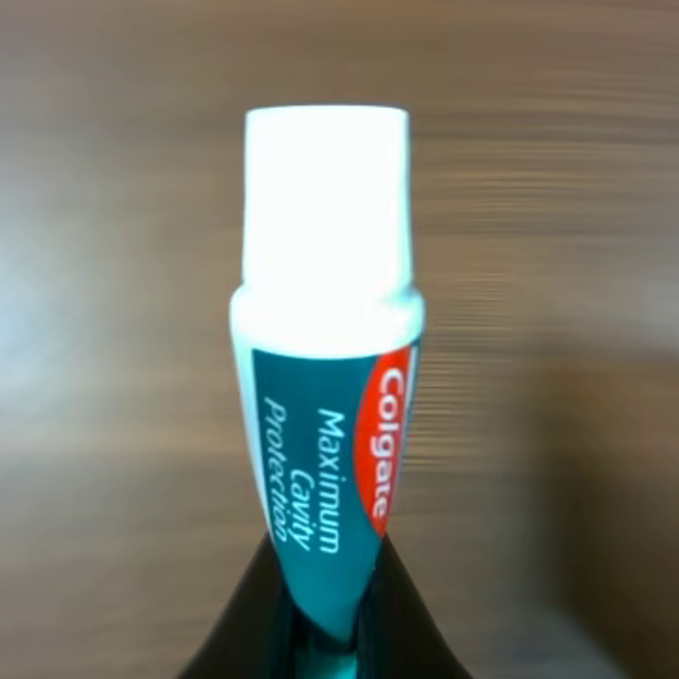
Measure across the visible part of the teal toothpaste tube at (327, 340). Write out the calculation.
True span ≈ 6.0 cm
Endpoints: (327, 106), (327, 634)
Span in pixels = 634 - 106 = 528 px
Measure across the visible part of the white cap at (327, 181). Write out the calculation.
True span ≈ 1.8 cm
Endpoints: (327, 106), (327, 297)
Span in pixels = 297 - 106 = 191 px
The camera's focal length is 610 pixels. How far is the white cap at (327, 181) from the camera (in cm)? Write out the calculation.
Depth = focal length · true span / span in pixels = 610 · 1.8 / 191 = 5.7 cm
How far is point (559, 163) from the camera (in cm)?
26.8
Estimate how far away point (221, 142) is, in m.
0.25
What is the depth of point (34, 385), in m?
0.23
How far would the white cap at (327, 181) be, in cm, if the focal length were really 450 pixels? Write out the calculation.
Depth = focal length · true span / span in pixels = 450 · 1.8 / 191 = 4.2 cm
